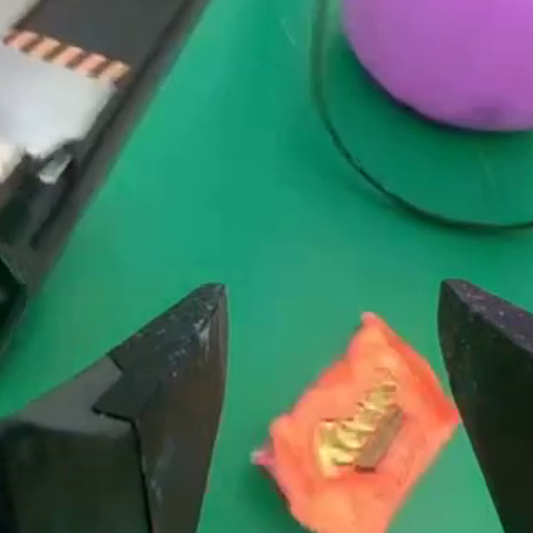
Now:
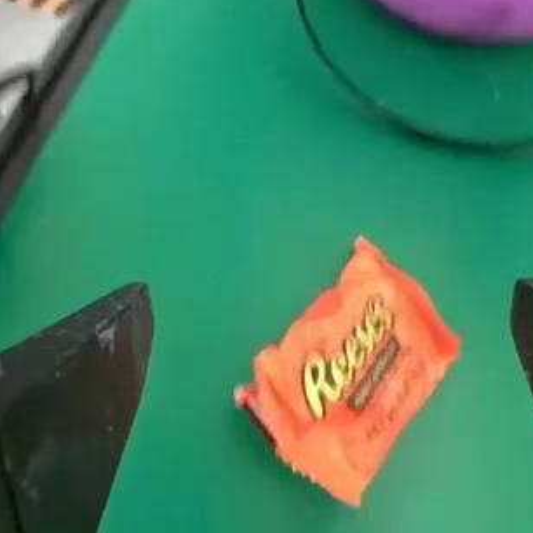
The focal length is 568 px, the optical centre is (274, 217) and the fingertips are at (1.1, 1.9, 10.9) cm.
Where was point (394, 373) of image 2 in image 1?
[400, 439]
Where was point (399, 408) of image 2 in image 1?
[405, 472]
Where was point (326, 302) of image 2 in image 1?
[337, 371]
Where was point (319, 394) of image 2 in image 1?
[331, 457]
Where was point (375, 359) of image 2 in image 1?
[383, 425]
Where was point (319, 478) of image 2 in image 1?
out of view
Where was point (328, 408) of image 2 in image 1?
[339, 470]
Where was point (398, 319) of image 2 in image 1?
[402, 389]
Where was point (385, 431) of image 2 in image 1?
[392, 494]
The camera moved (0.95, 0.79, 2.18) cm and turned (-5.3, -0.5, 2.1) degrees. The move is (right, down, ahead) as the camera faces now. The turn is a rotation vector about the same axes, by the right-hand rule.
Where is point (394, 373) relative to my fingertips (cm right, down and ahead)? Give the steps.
In image 1: (400, 439)
Lens distortion: small
With the camera's turn undone = (400, 439) rotated by (5.3, 0.5, -2.1) degrees = (408, 376)
Shift in x = 408 − 394 = 14 px
Pixels from centre = 408 − 274 = 134 px
Depth = (focal length × move right − pixels from centre × move ahead) / shift = (568 × 0.95 − 134 × 2.18) / 14 = (539.6 − 292.12) / 14 = 247.48 / 14 = 17.7 cm
Right of the camera = (x − centre x) × depth / focal length = (394 − 274) × 17.7 / 568 = 3.7 cm
Down from the camera = (y − centre y) × depth / focal length = (373 − 217) × 17.7 / 568 = 4.9 cm
From the fingertips = (right, down, depth) − fingertips = (3.7, 4.9, 17.7) − (1.1, 1.9, 10.9) = (2.6, 3.0, 6.8) cm
Between the fingers? no
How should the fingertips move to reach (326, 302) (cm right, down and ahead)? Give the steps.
In image 1: (337, 371)
Lens distortion: small
With the camera's turn undone = (337, 371) rotated by (5.3, 0.5, -2.1) degrees = (345, 314)
Shift in x = 345 − 326 = 19 px
Pixels from centre = 345 − 274 = 71 px
Depth = (focal length × move right − pixels from centre × move ahead) / shift = (568 × 0.95 − 71 × 2.18) / 19 = (539.6 − 154.78) / 19 = 384.82 / 19 = 20.3 cm
Right of the camera = (x − centre x) × depth / focal length = (326 − 274) × 20.3 / 568 = 1.9 cm
Down from the camera = (y − centre y) × depth / focal length = (302 − 217) × 20.3 / 568 = 3.0 cm
From the fingertips = (right, down, depth) − fingertips = (1.9, 3.0, 20.3) − (1.1, 1.9, 10.9) = (0.8, 1.1, 9.4) cm
Between the fingers? no
